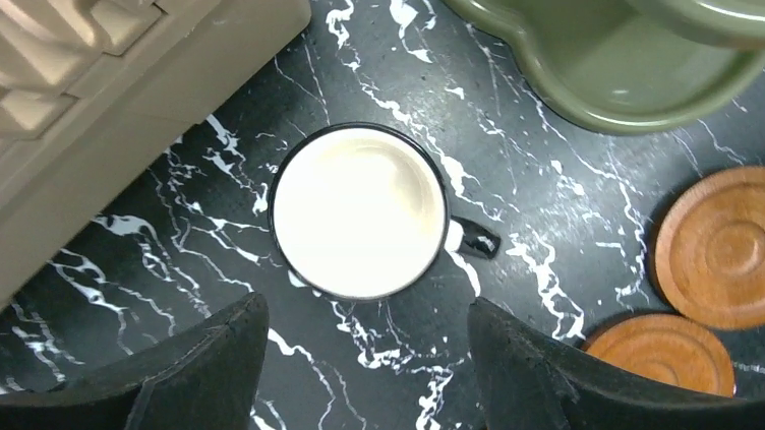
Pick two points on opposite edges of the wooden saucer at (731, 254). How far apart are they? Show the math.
True size ≈ 10.9 cm
Opposite edges: (732, 169), (732, 329)
Apparent size = 329 − 169 = 160 px
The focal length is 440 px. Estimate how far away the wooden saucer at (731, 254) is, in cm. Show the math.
Distance = focal length × true size / apparent size = 440 × 10.9 / 160 = 30.0 cm
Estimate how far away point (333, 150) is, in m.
0.209
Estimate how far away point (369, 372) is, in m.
0.331
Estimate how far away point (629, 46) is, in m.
0.276
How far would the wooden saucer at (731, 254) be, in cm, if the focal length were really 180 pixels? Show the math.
Distance = focal length × true size / apparent size = 180 × 10.9 / 160 = 12.3 cm
